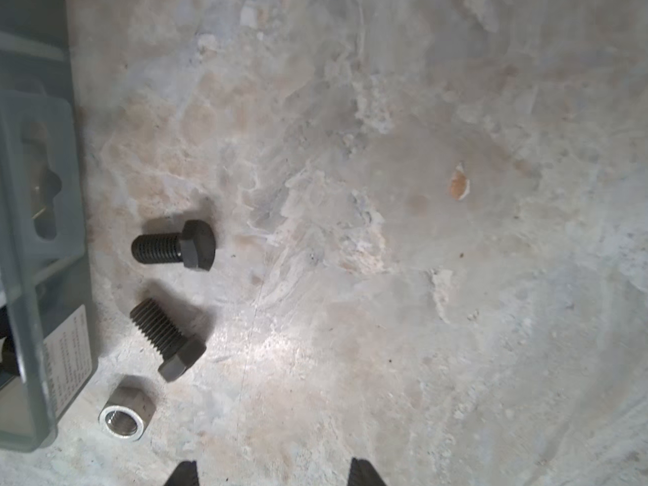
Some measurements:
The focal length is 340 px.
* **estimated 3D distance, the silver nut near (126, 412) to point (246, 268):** 4.1 inches
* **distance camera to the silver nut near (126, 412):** 6.3 inches
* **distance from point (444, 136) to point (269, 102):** 2.5 inches
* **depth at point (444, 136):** 5.3 inches
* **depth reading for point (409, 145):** 5.3 inches
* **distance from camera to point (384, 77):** 5.1 inches
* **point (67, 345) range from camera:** 4.7 inches
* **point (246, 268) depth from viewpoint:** 5.7 inches
